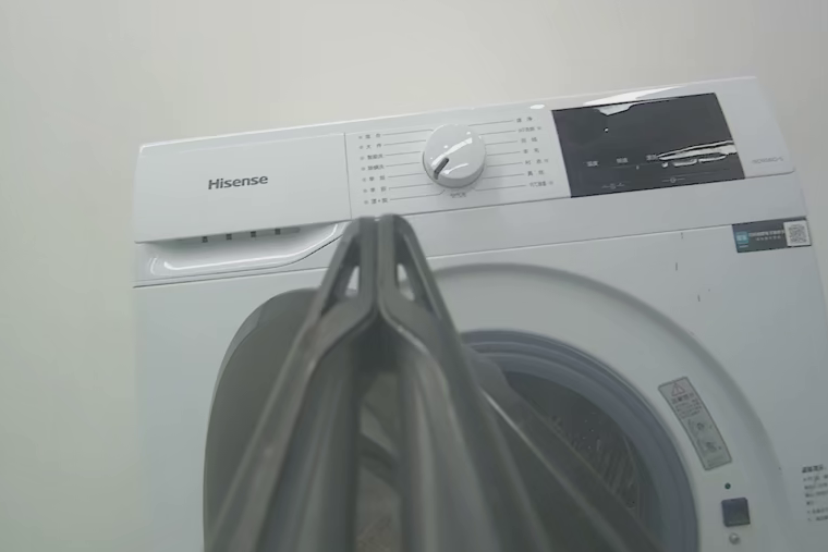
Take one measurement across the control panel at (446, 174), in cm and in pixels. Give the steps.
True size ≈ 59.3 cm
Endpoints: (134, 210), (780, 136)
Apparent size = √((780 - 134)² + (210 - 136)²) = 650 px
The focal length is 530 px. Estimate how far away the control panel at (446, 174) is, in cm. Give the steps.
Depth = focal length · true size / apparent size = 530 · 59.3 / 650 = 48.4 cm
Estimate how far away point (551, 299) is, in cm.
47.0
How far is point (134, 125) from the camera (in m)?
1.108
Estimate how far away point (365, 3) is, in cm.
111.0
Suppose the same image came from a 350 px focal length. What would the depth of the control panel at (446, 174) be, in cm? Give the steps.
Depth = focal length · true size / apparent size = 350 · 59.3 / 650 = 31.9 cm
